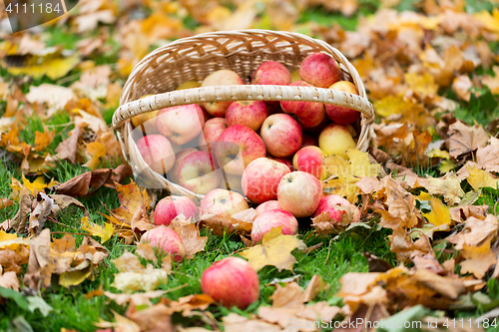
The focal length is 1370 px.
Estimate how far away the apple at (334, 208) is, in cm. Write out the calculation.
Opposite edges: (317, 208), (360, 217)
Real size ≈ 6.0 cm
Size in pixels = √((360 - 317)² + (217 - 208)²) = 44 px
Distance = focal length × real size / size in pixels = 1370 × 6.0 / 44 = 186.8 cm
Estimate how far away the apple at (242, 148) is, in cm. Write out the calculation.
Opposite edges: (218, 165), (258, 135)
Real size ≈ 7.0 cm
Size in pixels = √((258 - 218)² + (165 - 135)²) = 50 px
Distance = focal length × real size / size in pixels = 1370 × 7.0 / 50 = 191.8 cm
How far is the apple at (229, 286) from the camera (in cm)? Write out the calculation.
Opposite edges: (200, 282), (259, 283)
Real size ≈ 7.4 cm
Size in pixels = √((259 - 200)² + (283 - 282)²) = 59 px
Distance = focal length × real size / size in pixels = 1370 × 7.4 / 59 = 171.8 cm
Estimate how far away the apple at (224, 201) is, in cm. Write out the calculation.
Opposite edges: (200, 201), (248, 206)
Real size ≈ 6.6 cm
Size in pixels = √((248 - 200)² + (206 - 201)²) = 48 px
Distance = focal length × real size / size in pixels = 1370 × 6.6 / 48 = 188.4 cm
